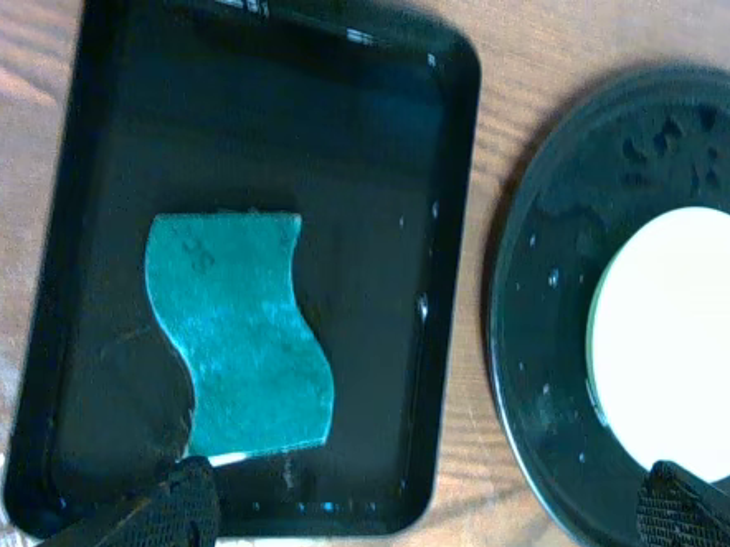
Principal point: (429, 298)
so where's the green sponge relative to the camera? x, y, z please, in meters, axes x right, y down, z forward.
Answer: (-0.108, -0.017, 0.271)
